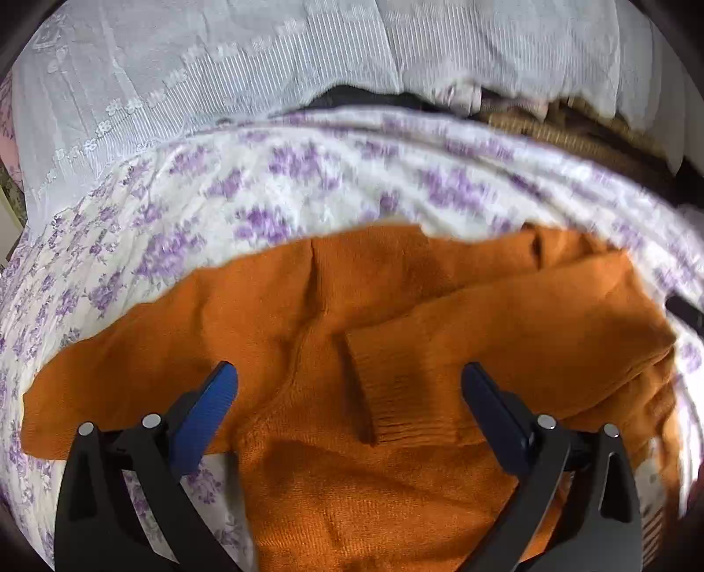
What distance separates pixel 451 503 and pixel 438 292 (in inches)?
4.50

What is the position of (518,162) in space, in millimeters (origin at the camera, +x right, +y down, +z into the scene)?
(181, -136, 225)

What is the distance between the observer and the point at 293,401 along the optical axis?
0.118 metres

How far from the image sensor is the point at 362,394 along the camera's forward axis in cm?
11.9

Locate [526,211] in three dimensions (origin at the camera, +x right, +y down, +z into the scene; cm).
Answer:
(16.4, -7.2, 20.5)

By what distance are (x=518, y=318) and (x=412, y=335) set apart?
0.219ft

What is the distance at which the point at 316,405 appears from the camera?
117 millimetres

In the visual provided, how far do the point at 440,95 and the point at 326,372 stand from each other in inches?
18.30

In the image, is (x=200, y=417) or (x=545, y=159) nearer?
(x=200, y=417)

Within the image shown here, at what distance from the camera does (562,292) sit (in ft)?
0.465

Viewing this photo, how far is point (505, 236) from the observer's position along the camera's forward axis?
181 millimetres

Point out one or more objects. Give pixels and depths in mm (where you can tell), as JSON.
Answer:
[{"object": "orange knit sweater", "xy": [396, 317], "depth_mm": 145}, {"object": "pale grey textured blanket", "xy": [219, 66]}, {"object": "ribbed cuff", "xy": [396, 396], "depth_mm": 117}]

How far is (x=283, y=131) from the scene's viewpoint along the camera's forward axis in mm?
290

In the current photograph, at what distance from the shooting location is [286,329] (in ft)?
0.487

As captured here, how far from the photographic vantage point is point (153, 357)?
127mm

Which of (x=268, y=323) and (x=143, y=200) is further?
(x=143, y=200)

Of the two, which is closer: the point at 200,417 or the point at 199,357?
the point at 200,417

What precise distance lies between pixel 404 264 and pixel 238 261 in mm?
108
